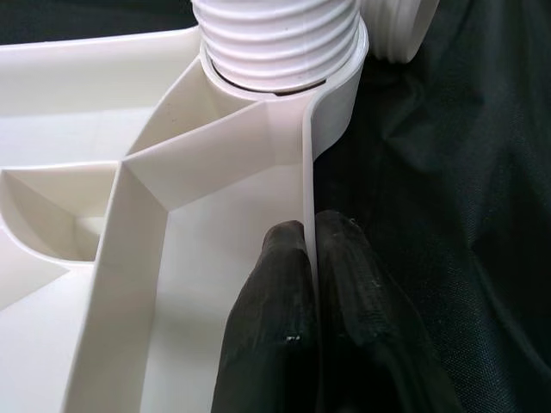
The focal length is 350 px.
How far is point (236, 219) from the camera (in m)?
0.137
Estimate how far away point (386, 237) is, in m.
0.123
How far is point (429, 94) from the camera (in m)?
0.147
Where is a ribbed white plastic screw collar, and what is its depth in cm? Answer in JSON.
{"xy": [267, 45], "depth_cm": 9.6}
